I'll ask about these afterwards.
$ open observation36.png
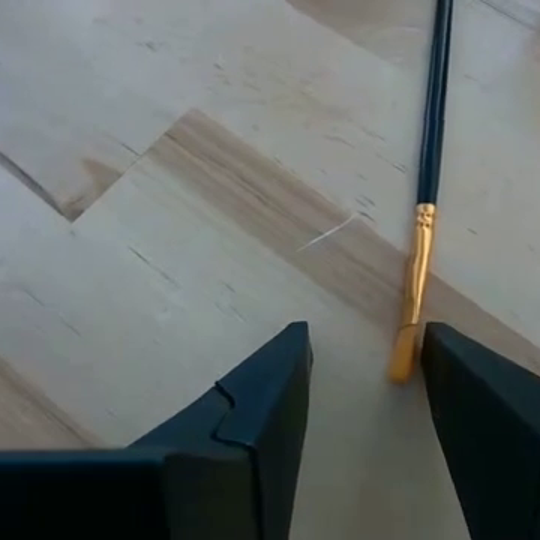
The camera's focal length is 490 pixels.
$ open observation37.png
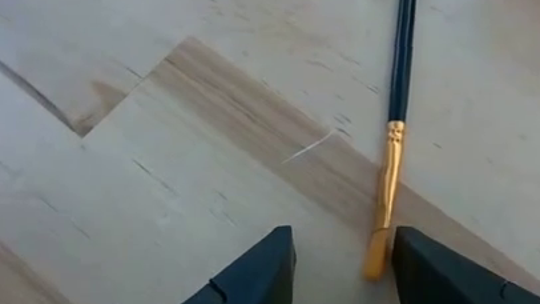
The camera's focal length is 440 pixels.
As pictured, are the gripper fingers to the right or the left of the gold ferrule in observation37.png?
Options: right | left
left
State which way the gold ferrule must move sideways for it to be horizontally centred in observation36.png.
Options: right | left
left
